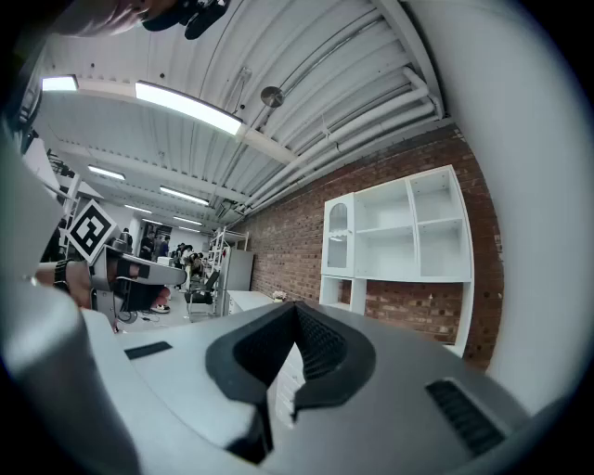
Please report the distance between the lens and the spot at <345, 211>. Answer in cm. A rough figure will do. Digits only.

105

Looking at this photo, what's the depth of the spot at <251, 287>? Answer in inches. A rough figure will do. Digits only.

107

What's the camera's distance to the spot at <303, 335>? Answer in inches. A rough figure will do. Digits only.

4

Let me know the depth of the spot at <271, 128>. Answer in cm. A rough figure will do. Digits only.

148

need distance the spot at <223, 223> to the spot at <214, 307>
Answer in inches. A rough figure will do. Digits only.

115

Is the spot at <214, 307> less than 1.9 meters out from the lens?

Nope.

